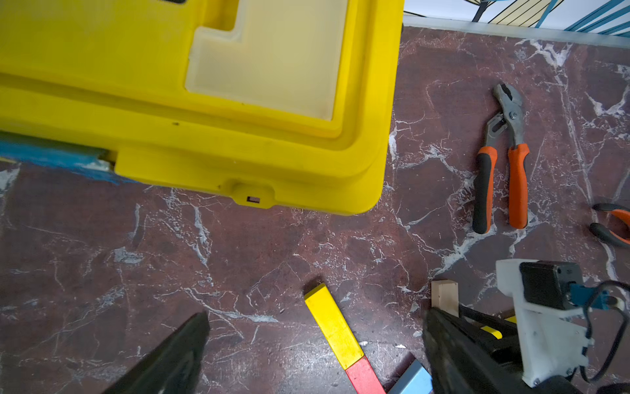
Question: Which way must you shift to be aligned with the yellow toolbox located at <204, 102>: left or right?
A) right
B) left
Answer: B)

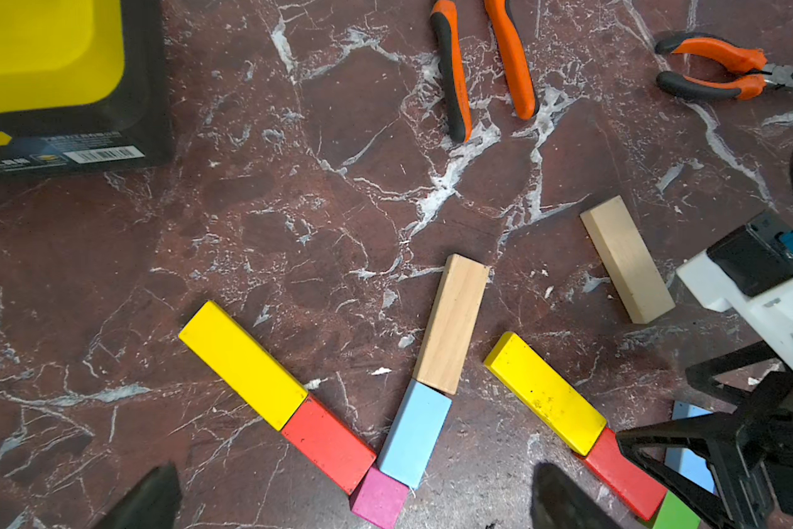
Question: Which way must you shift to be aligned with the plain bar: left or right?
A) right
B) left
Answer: A)

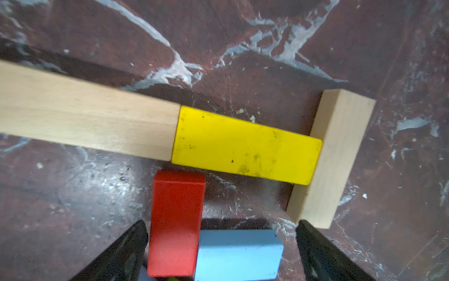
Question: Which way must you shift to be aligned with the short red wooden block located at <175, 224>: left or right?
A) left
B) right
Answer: A)

